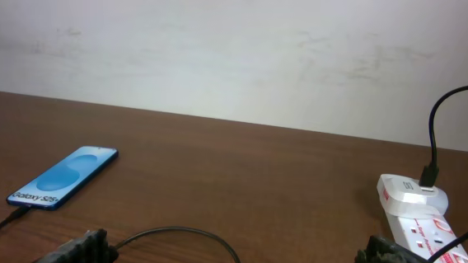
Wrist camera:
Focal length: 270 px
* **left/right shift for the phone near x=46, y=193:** Left 26.8 cm
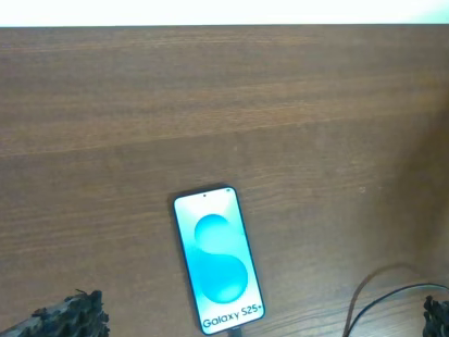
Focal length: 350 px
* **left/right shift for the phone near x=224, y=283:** Left 5.5 cm
